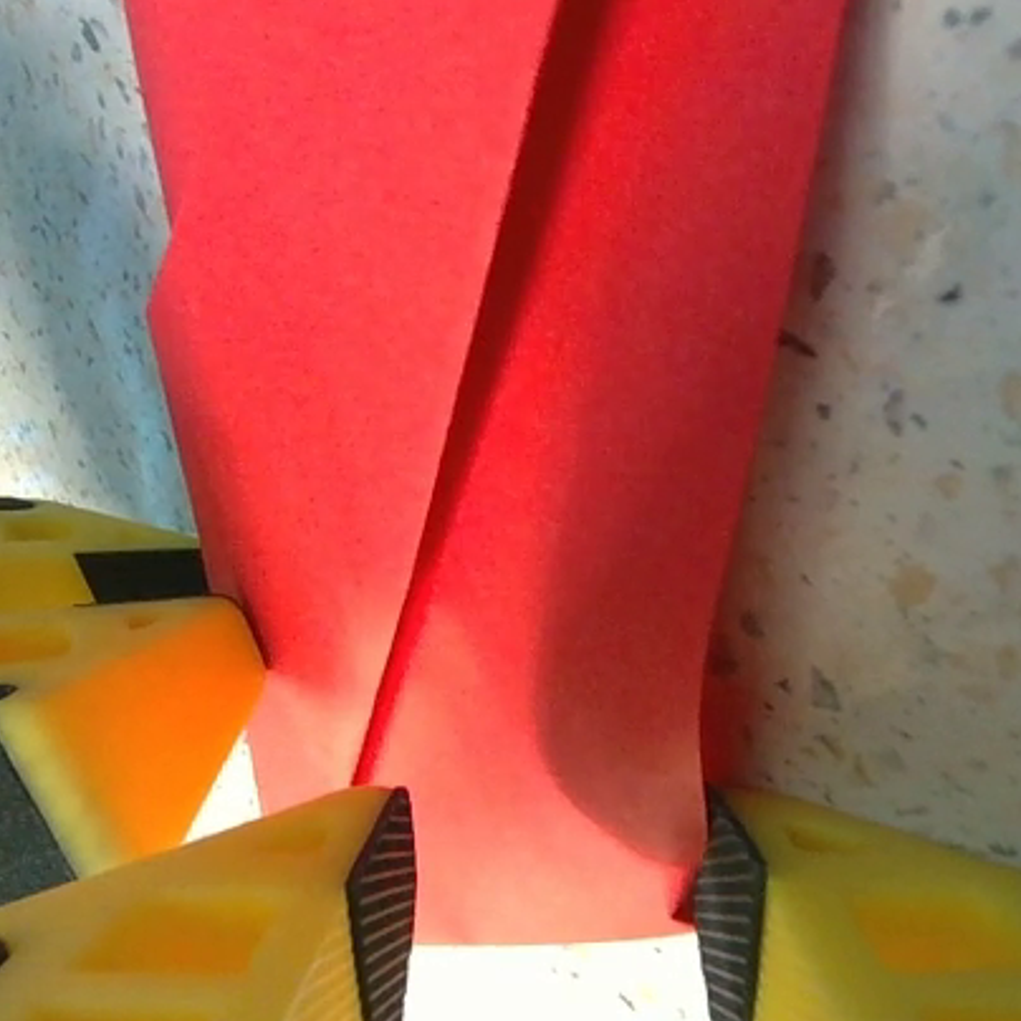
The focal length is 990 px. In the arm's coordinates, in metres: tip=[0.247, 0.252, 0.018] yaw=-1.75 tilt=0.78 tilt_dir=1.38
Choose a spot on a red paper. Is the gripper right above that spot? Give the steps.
Red paper: pixel (342, 21)
Where the gripper would land: (618, 784)
Gap right in the picture ≈ -0.031 m
Gap up in the picture ≈ 0.070 m
Picture right, in the arm's axes = (cos(yaw), sin(yaw)) = (cos(-1.75), sin(-1.75)) = (-0.178, -0.984)
Picture up, in the arm's axes = (-sin(yaw), cos(yaw)) = (0.984, -0.178)
Move = gap right · picture right + gap up · picture up = -0.031 · (-0.178, -0.984) + 0.070 · (0.984, -0.178) = (0.074, 0.018) m
Target = tip + move = (0.247, 0.252) + (0.074, 0.018) = (0.321, 0.270) m
Length of the move = √(0.074² + 0.018²) = 0.076 m
Lined up (within 0.02 m)? 0.076 ≥ 0.02, so no
